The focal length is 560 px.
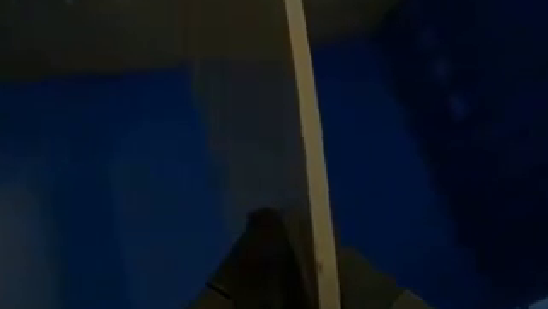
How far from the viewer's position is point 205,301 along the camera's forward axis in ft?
0.233

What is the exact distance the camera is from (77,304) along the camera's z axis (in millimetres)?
183

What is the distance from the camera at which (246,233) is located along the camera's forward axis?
0.096 meters

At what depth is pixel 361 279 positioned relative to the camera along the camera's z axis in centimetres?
7.9

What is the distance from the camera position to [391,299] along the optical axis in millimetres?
73

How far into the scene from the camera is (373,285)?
76 mm

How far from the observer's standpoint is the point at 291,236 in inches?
3.70

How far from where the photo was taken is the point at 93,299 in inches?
7.31
